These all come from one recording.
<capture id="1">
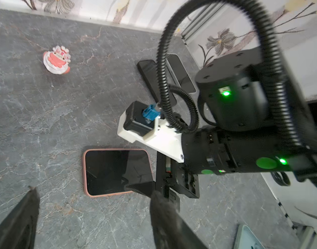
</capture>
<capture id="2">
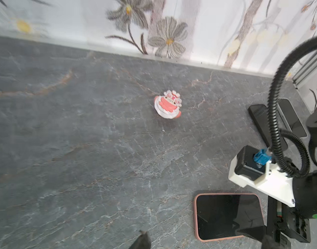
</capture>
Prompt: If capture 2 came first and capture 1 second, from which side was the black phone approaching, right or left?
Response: right

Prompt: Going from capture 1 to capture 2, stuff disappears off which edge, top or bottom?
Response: bottom

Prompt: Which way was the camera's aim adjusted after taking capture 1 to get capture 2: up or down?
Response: up

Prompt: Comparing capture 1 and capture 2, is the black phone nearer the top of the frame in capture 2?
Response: no

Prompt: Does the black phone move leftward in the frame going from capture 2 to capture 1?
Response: yes

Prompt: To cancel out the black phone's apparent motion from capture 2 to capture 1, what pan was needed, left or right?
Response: left

